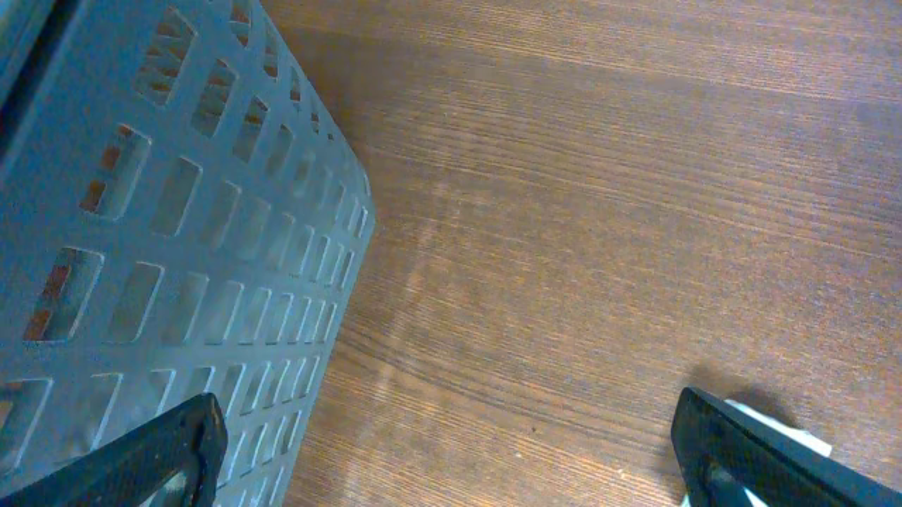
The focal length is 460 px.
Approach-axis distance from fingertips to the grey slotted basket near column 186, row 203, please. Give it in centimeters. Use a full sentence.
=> To be level with the grey slotted basket near column 186, row 203, the gripper must still advance 8 cm.
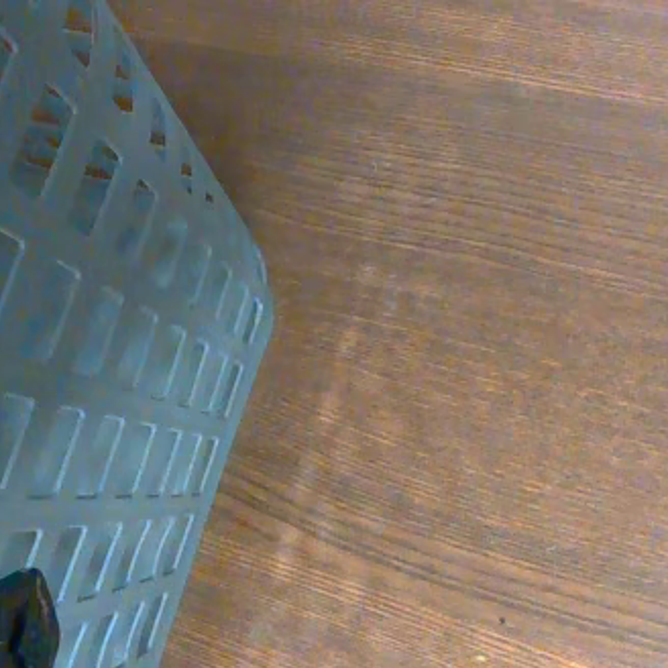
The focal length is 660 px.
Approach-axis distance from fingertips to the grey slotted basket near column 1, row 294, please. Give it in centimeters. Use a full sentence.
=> To be level with the grey slotted basket near column 1, row 294, the gripper must still advance 8 cm.
